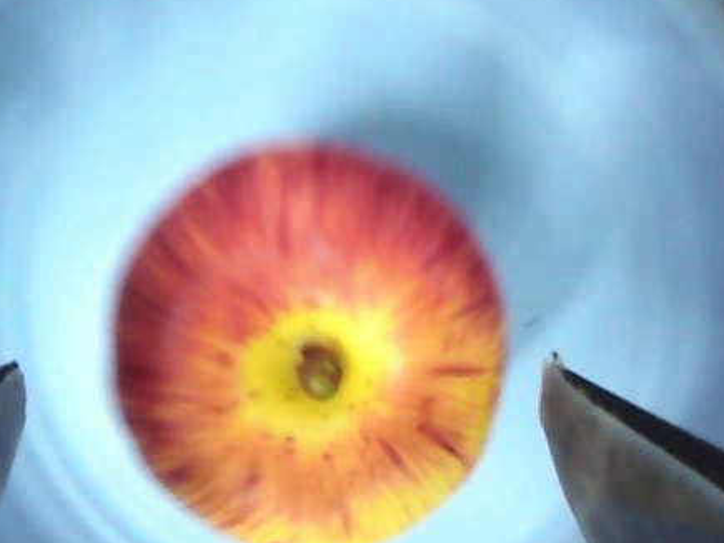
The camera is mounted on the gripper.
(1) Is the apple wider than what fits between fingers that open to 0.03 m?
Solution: yes
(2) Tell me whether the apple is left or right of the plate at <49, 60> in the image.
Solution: right
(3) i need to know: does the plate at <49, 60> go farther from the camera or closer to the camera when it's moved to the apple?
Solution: closer
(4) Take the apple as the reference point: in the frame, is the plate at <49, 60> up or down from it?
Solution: up
